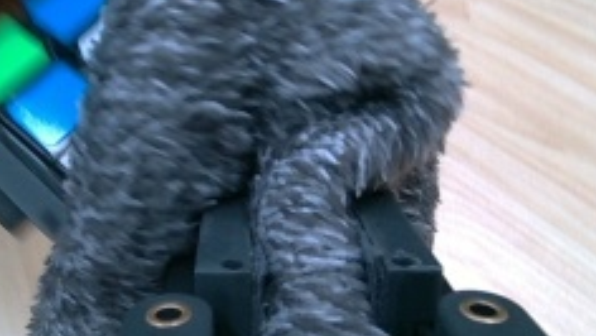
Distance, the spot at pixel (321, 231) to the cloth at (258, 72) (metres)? 0.027
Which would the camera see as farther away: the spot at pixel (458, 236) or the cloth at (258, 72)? spot at pixel (458, 236)
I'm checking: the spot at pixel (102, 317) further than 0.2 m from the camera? nope
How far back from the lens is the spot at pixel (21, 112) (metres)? 0.120
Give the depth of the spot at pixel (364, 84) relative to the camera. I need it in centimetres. 9.0
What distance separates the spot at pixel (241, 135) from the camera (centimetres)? 8.9
